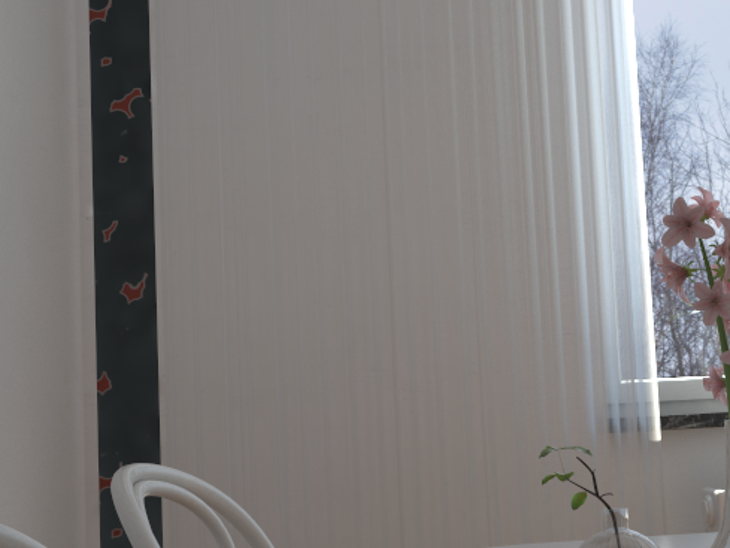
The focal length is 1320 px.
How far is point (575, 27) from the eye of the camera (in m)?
2.83

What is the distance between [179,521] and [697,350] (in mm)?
1266

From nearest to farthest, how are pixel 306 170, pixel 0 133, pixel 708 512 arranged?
pixel 0 133 → pixel 708 512 → pixel 306 170

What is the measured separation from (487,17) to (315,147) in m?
0.47

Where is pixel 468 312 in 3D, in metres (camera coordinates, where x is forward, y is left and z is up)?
(2.77, -0.22, -0.08)

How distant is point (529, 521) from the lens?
2724 millimetres

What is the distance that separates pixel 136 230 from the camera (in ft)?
9.48

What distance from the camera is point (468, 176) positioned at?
9.18 feet

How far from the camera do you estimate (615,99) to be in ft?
9.31

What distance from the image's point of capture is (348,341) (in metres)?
2.79

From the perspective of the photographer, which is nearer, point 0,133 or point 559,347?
point 0,133

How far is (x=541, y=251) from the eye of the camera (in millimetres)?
2782

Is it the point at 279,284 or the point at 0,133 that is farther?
the point at 279,284

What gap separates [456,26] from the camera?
283 centimetres

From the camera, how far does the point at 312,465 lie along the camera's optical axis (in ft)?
8.96

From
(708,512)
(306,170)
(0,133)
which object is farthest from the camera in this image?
(306,170)

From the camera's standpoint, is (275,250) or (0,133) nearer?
(0,133)

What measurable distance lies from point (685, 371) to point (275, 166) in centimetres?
109

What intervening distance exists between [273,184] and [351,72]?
0.95 feet

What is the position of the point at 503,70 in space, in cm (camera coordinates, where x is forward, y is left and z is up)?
(283, -30, 44)

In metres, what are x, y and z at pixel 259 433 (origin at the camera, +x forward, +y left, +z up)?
(2.74, 0.21, -0.33)

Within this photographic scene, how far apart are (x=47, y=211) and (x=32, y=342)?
0.95ft

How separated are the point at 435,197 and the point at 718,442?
815mm
